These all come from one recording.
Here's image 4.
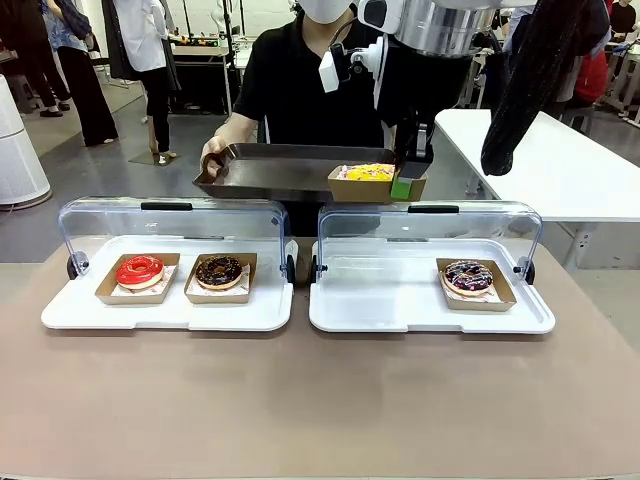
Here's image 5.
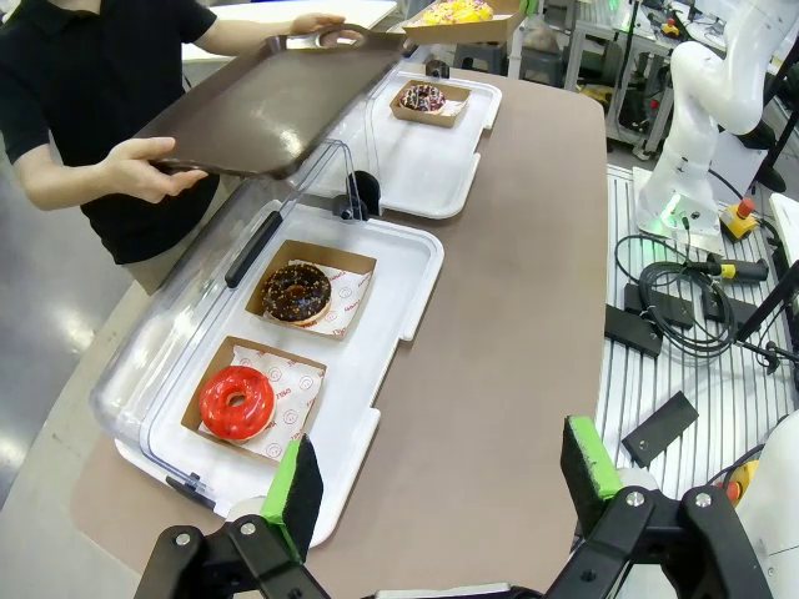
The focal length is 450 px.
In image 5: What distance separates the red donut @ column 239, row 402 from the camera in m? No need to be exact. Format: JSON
{"estimate_m": 0.51}
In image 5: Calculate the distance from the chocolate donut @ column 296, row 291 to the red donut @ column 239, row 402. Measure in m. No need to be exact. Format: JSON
{"estimate_m": 0.17}
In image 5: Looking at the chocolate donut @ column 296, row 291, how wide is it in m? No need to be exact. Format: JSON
{"estimate_m": 0.09}
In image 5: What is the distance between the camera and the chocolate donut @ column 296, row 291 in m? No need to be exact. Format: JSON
{"estimate_m": 0.60}
